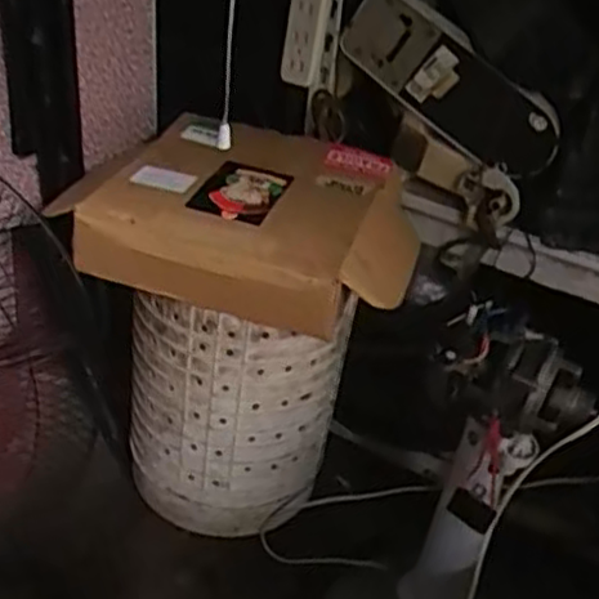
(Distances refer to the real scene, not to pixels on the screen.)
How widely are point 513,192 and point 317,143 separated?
22.9 centimetres

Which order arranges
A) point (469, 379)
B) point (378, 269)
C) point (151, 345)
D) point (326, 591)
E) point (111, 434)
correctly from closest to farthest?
point (469, 379) → point (378, 269) → point (151, 345) → point (326, 591) → point (111, 434)

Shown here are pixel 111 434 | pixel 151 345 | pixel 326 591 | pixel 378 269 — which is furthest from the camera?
pixel 111 434

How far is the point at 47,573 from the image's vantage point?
97.4 centimetres

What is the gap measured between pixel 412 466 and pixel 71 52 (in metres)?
0.695

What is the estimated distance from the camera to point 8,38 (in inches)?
33.65

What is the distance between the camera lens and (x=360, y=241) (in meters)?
0.792

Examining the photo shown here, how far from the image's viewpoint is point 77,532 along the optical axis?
1.012 m

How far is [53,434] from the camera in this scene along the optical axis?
3.765 ft

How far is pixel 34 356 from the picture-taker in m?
1.105

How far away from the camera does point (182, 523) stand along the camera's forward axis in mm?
994

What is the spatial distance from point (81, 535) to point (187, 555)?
0.436 ft

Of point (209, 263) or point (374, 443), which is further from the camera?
point (374, 443)

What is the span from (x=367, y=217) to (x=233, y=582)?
1.594ft

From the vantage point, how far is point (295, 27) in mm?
901

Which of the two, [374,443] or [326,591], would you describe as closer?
[326,591]

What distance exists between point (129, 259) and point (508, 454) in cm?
39.3

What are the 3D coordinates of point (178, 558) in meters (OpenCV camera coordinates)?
(-0.150, 0.321, 1.020)

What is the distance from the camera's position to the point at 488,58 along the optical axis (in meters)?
0.877

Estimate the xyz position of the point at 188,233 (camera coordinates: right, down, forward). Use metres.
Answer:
(-0.105, -0.062, 0.771)

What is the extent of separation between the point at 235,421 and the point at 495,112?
438 millimetres

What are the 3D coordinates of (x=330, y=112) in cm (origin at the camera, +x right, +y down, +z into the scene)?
(3.6, -22.0, 96.6)

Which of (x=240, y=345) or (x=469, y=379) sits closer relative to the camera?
(x=469, y=379)
